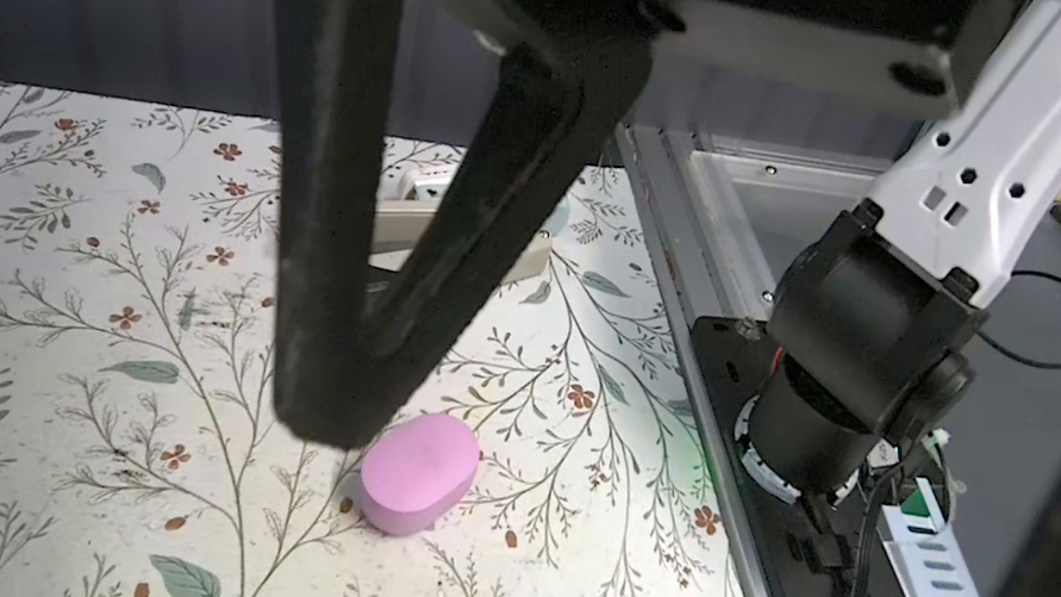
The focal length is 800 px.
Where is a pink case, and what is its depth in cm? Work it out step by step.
Position in the image: (418, 471)
Edges: (366, 516), (468, 426)
Apparent span = sqrt((468 - 366)^2 + (516 - 426)^2) = 136 px
Physical span ≈ 6.2 cm
Depth = focal length * physical span / apparent span = 800 * 6.2 / 136 = 36.5 cm
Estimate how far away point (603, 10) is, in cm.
11.0
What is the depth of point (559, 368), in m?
0.465
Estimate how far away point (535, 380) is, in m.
0.453
